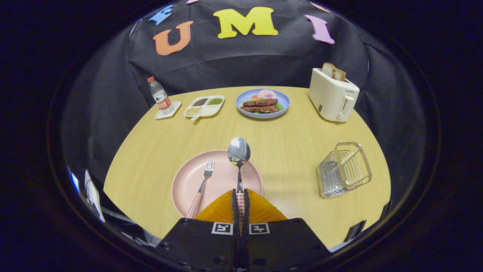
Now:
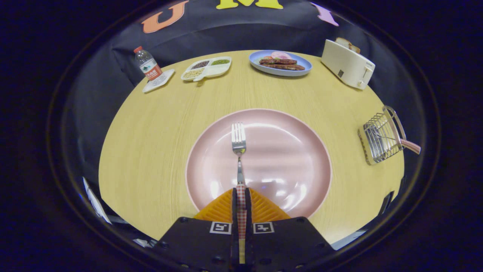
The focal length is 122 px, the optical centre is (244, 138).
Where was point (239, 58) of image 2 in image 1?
[232, 97]
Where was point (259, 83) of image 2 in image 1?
[237, 126]
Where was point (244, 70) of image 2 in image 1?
[231, 112]
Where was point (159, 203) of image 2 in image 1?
[155, 200]
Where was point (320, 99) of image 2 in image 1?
[285, 139]
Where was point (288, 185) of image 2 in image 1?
hidden
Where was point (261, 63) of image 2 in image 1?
[243, 106]
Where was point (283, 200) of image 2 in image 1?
hidden
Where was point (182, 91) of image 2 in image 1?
[182, 125]
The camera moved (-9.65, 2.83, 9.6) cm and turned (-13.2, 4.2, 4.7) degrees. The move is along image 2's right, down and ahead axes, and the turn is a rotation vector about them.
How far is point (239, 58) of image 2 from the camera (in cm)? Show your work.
Same point in image 1: (232, 97)
Lens distortion: too large to triangulate
Estimated depth ≈ 37.5 cm
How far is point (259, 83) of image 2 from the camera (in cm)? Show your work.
Same point in image 1: (237, 126)
Lens distortion: too large to triangulate
Estimated depth ≈ 27.9 cm
